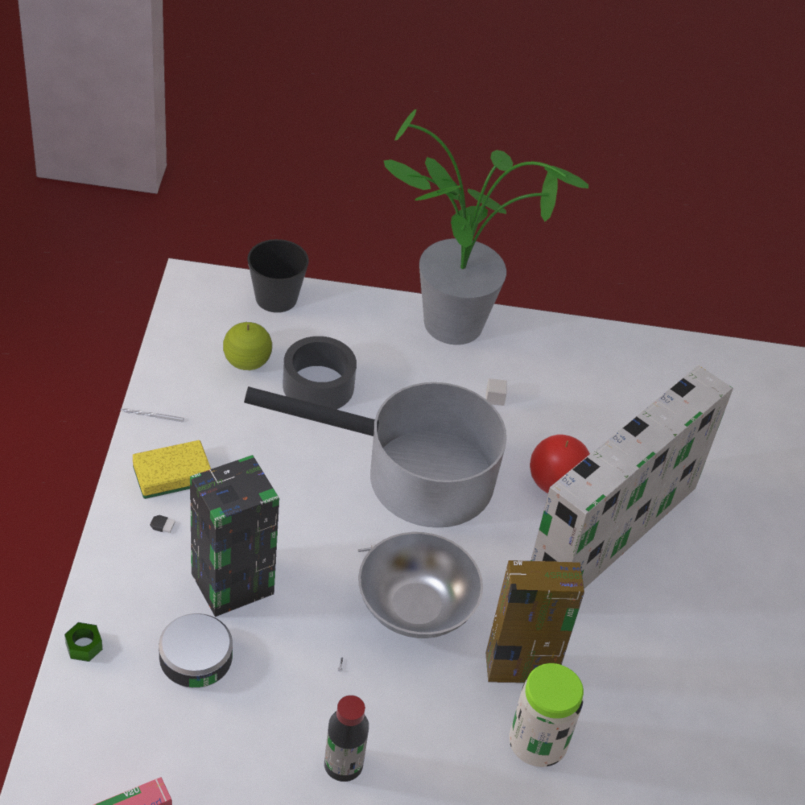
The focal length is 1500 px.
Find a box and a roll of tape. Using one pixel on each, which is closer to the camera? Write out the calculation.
Box: at (233, 534), depth ≈ 169.7 cm
Roll of tape: at (319, 357), depth ≈ 208.3 cm
Depths: 169.7 < 208.3
Closer to the camera: box
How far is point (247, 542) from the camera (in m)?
1.721
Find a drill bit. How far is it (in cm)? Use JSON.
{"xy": [155, 415], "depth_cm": 199.9}
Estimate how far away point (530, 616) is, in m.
1.674
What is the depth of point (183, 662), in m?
1.711
